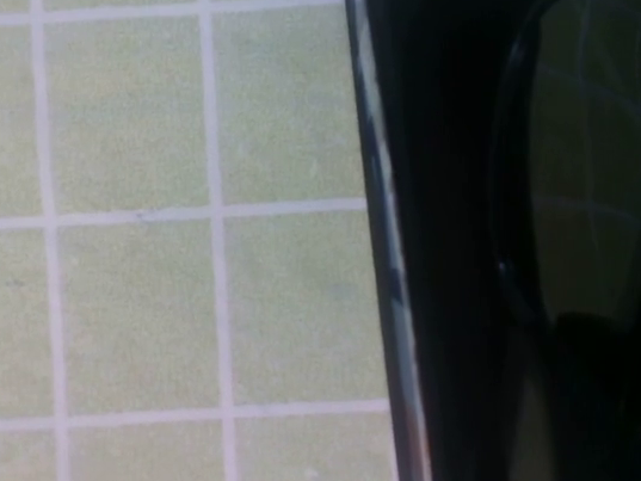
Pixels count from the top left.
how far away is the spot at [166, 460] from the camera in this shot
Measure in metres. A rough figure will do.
0.17 metres

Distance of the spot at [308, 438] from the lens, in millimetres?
167 millimetres

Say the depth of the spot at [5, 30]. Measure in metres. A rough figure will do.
0.17 metres

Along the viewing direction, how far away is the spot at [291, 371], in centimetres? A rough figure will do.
17 centimetres

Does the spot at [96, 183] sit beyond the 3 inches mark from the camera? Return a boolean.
true

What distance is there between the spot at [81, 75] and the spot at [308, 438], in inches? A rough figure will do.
4 inches

